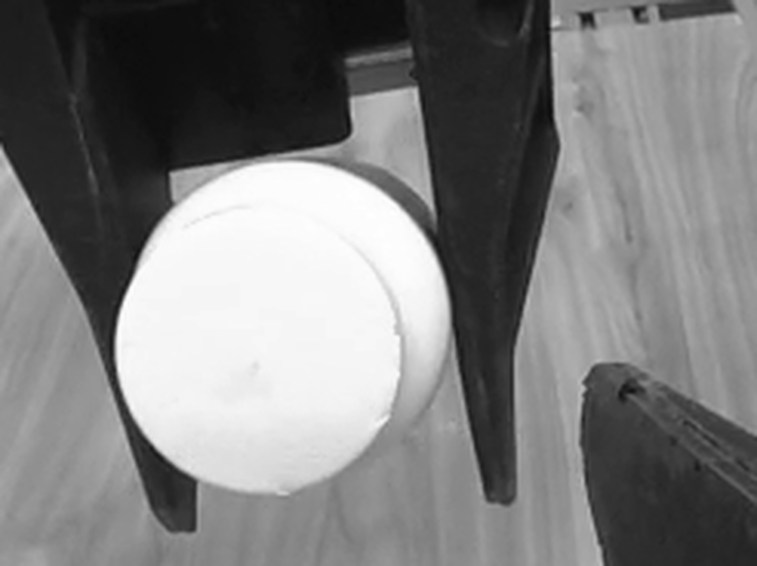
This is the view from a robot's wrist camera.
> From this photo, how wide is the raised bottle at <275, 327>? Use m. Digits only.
0.048
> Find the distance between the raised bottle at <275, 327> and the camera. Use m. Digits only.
0.159
